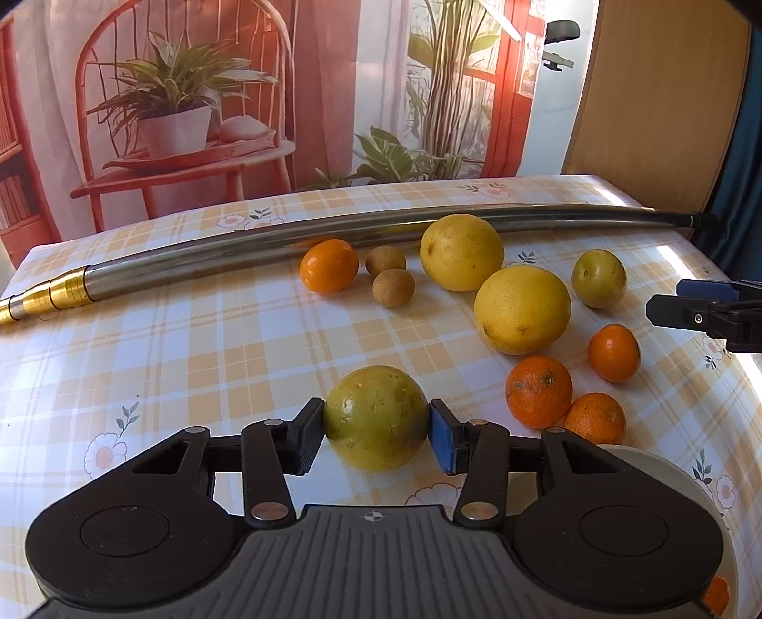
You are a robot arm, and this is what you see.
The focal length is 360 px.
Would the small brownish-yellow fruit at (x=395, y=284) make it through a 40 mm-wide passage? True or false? true
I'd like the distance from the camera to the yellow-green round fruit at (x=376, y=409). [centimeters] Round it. about 13 cm
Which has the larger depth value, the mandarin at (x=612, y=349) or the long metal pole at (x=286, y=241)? the long metal pole
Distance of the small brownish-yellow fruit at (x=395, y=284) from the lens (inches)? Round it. about 9 in
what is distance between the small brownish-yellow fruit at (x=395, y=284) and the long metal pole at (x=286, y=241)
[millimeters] about 91 mm
